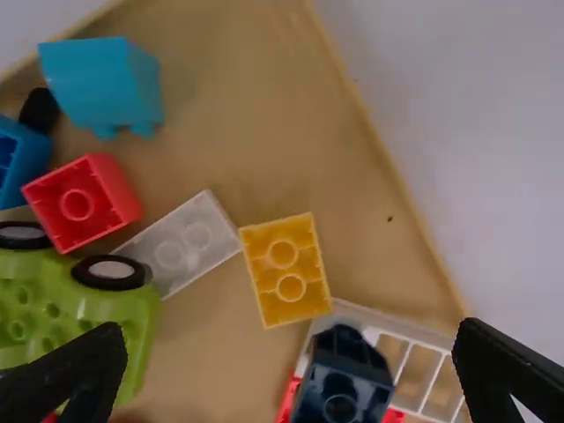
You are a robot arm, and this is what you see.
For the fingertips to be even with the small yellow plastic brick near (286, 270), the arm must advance 5.3cm.
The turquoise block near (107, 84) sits 12.5cm from the camera.
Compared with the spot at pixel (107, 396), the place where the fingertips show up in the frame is higher.
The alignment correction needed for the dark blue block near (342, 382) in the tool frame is 2.0cm right and 4.2cm down.
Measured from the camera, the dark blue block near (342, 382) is 13.0cm away.
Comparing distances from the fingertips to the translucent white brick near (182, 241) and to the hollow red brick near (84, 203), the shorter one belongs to the translucent white brick.
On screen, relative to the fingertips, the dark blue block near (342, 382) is lower.
